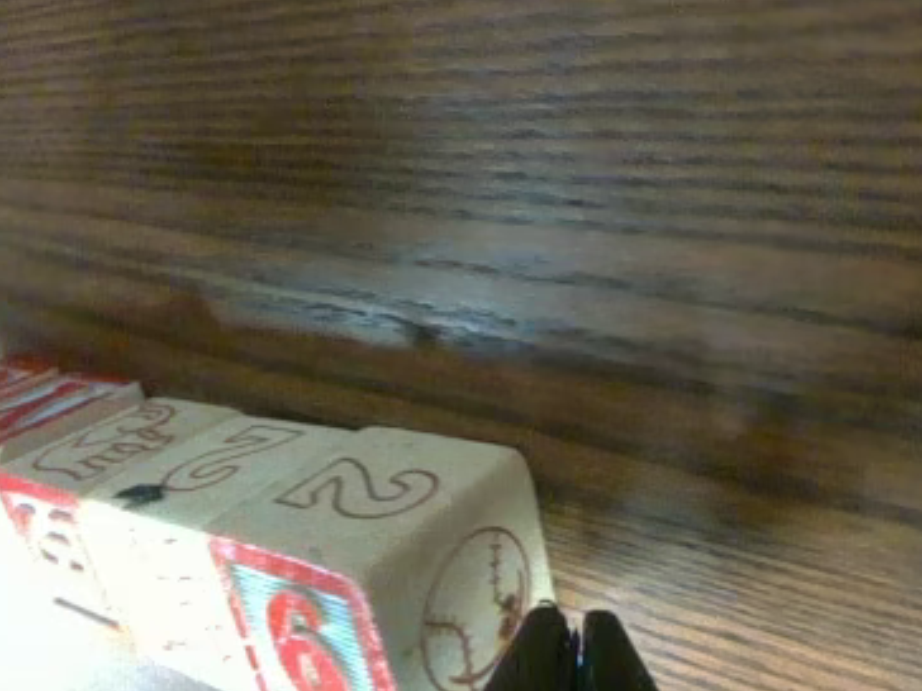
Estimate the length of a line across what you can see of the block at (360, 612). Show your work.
Real size ≈ 3.9 cm
Endpoints: (248, 650), (544, 552)
Apparent size = √((544 − 248)² + (650 − 552)²) = 312 px
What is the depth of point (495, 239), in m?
0.099
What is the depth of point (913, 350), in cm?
7.7
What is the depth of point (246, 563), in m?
0.098
